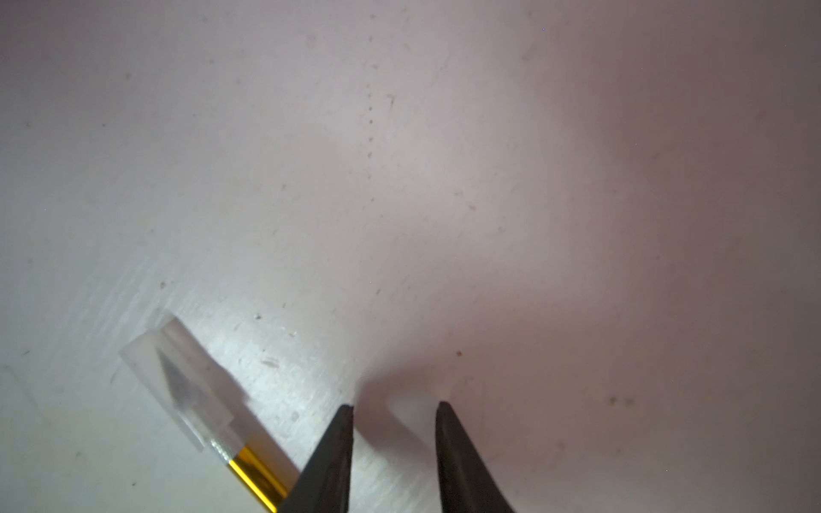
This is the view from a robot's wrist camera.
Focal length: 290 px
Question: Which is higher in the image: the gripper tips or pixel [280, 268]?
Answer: pixel [280, 268]

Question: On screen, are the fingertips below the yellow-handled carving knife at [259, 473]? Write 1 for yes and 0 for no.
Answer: 0

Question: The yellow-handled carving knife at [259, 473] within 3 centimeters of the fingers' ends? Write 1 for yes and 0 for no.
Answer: 0

